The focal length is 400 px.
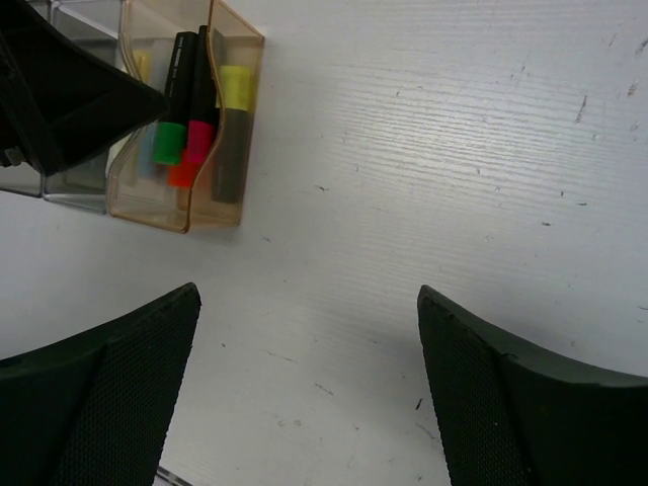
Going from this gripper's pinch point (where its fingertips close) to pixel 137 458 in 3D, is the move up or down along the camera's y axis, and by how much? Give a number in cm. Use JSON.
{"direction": "down", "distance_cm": 3.7}

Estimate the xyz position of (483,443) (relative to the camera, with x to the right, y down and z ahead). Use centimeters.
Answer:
(3.6, 4.4, 8.9)

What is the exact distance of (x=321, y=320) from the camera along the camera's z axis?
30.4 centimetres

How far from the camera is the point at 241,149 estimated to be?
0.312m

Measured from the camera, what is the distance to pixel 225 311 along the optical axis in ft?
1.119

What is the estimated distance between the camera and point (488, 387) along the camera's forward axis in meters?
0.086

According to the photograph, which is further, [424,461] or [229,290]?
[229,290]

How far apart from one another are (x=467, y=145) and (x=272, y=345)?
210 millimetres

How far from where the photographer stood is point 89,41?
15.00 inches

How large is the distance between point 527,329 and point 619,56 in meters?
0.164

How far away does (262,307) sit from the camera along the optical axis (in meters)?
0.325

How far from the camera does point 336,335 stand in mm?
300

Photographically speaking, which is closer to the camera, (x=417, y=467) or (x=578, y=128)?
(x=578, y=128)

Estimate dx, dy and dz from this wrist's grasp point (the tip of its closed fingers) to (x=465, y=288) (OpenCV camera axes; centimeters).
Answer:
(9.9, 0.9, 11.0)

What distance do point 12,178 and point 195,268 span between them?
284 mm

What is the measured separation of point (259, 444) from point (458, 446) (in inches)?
10.77

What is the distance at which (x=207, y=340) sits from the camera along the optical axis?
35.2 cm

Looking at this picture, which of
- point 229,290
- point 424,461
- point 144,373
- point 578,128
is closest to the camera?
point 144,373

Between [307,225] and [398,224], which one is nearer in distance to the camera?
[398,224]

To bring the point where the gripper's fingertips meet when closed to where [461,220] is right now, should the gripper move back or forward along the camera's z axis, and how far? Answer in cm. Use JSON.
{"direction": "forward", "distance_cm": 10.8}

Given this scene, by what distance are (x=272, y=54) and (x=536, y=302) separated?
259 millimetres

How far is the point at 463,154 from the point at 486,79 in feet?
0.156

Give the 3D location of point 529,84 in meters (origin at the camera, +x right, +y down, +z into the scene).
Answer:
(0.123, -0.099, 0.236)

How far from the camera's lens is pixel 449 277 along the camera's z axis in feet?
0.865

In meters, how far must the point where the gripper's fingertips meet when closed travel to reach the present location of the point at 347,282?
0.146

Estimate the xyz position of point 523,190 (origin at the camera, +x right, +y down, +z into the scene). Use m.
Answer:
(0.123, -0.036, 0.242)

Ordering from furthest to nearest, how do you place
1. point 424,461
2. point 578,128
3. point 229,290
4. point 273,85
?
point 229,290, point 273,85, point 424,461, point 578,128
